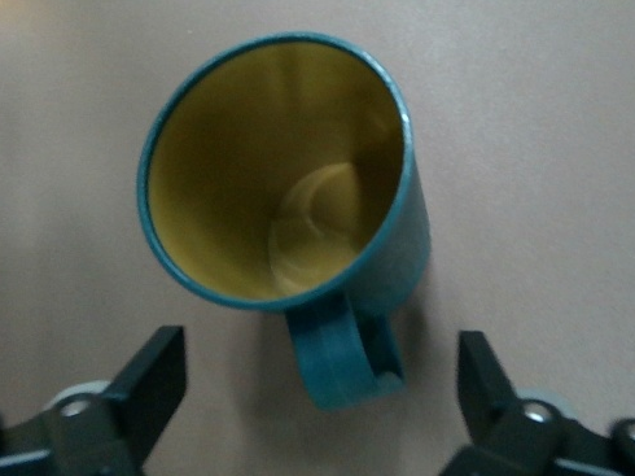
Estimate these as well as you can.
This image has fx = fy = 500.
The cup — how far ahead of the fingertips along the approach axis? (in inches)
2.8
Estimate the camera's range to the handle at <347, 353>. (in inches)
4.8
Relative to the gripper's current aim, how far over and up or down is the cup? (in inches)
0.9 left, 1.6 up
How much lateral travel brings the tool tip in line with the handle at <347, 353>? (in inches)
0.4 right
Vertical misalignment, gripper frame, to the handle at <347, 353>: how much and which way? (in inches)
0.9 up
